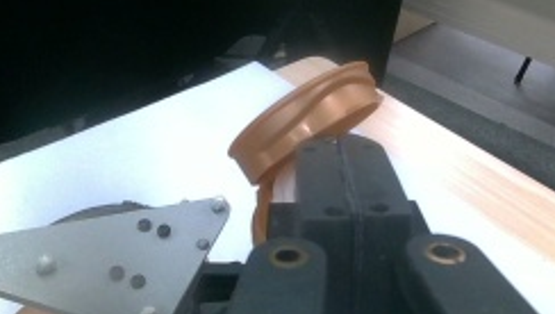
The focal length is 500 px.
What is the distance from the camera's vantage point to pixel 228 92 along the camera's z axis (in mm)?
585

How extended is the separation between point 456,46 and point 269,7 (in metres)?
1.22

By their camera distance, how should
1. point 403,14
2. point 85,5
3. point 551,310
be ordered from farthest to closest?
point 403,14, point 85,5, point 551,310

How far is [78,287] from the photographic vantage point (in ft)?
0.45

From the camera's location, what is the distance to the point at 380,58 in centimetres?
157.3

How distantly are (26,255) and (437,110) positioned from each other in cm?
175.3

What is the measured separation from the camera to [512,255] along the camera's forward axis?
0.40 meters

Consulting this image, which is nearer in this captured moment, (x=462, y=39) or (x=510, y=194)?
(x=510, y=194)

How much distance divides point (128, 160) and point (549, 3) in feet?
4.34

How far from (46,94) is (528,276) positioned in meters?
0.83

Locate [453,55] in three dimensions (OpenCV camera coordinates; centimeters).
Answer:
(73.2, -42.0, 202.0)

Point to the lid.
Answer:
[310, 114]

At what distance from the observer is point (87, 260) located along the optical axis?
0.466ft

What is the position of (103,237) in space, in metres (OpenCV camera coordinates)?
(-0.051, 0.024, 0.148)

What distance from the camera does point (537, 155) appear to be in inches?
61.00

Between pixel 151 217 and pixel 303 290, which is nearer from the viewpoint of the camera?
pixel 303 290

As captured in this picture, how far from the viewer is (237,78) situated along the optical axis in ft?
2.00

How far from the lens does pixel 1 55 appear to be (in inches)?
31.94
